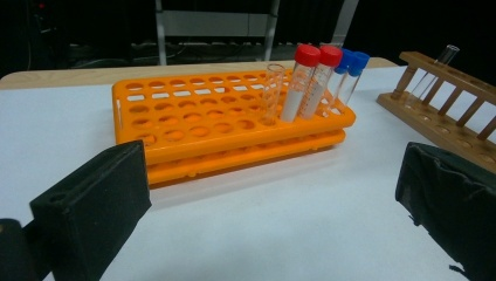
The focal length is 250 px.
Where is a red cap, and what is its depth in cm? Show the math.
Pixel: (307, 55)
Edge pixels: (295, 55), (319, 55)
Apparent size = 319 - 295 = 24 px
Real size ~ 2.0 cm
Distance from the camera = focal length * real size / apparent size = 250 * 2.0 / 24 = 20.8 cm
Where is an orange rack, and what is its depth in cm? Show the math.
Pixel: (192, 114)
Edge pixels: (116, 133), (355, 116)
Apparent size = sqrt((355 - 116)**2 + (133 - 116)**2) = 240 px
Real size ~ 24.1 cm
Distance from the camera = focal length * real size / apparent size = 250 * 24.1 / 240 = 25.1 cm
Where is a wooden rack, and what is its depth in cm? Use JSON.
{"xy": [445, 130], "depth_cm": 35.4}
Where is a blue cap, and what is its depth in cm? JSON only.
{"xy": [360, 56], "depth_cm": 24.7}
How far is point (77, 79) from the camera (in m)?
0.39
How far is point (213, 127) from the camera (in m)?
0.23
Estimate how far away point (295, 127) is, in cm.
25.1
